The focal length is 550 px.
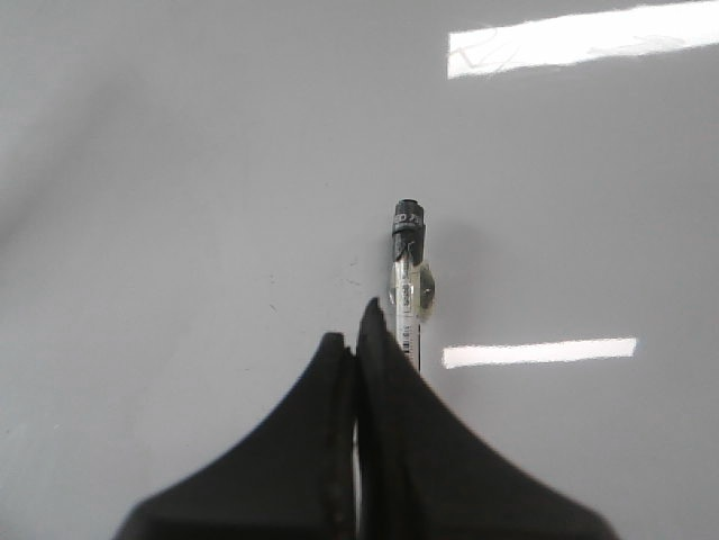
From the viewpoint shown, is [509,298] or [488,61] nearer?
[509,298]

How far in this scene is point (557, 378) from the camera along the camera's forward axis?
0.345m

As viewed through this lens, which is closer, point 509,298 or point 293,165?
point 509,298

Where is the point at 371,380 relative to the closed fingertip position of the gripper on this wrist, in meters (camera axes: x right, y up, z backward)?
(0.002, 0.010, 0.021)

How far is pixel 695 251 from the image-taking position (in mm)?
360

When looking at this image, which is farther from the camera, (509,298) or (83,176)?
(83,176)

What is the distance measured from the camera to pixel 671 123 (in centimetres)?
38.4

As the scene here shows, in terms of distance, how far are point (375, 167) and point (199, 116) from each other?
138 millimetres

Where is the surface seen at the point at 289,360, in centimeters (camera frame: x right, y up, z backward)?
(-4.6, -7.4, -36.1)

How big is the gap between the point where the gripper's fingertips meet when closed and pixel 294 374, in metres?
0.251

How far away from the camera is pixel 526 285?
0.362 m

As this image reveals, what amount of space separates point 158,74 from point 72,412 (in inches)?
9.76

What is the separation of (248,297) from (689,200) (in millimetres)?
299

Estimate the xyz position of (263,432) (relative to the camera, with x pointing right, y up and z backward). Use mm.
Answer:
(-13, -25, -74)

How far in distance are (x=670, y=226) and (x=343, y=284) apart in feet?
0.713

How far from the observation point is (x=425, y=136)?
395 mm

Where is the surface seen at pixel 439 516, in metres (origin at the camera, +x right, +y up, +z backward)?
(0.008, -0.026, -0.053)

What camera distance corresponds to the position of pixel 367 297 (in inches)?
14.50

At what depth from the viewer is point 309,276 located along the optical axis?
37.5 cm

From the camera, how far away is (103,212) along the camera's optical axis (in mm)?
398

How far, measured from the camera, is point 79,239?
15.50 inches

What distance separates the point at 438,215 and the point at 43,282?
0.910 ft

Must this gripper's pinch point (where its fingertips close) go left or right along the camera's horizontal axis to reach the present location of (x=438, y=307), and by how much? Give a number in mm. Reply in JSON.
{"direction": "right", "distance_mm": 52}

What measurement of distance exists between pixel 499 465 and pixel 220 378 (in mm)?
319

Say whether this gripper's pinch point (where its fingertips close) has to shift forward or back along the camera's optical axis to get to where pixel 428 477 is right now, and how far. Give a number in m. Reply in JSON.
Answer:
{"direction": "back", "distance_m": 0.053}

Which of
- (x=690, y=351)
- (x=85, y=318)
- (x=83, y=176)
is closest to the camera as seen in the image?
(x=690, y=351)

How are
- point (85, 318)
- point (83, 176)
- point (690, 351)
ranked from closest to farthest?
point (690, 351)
point (85, 318)
point (83, 176)
